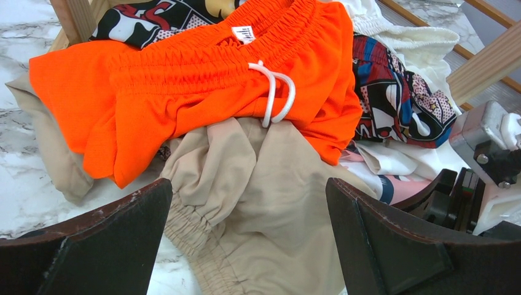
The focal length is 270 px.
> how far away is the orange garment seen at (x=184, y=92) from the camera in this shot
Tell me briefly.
Looks like 10.6 inches.
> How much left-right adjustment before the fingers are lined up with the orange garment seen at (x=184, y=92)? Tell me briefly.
From here, 2.8 inches to the left.
